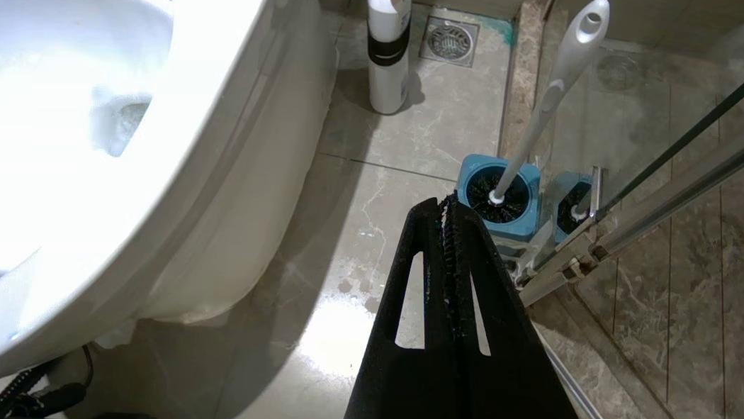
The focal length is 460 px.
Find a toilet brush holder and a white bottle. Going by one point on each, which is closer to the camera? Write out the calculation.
Toilet brush holder: at (498, 200), depth ~ 56.8 cm
White bottle: at (388, 47), depth ~ 64.8 cm
Depths: 56.8 < 64.8
Closer to the camera: toilet brush holder
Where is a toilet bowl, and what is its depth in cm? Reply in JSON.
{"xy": [176, 194], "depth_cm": 33.0}
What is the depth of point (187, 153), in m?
0.32
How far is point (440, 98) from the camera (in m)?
0.82
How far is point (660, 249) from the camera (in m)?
0.72
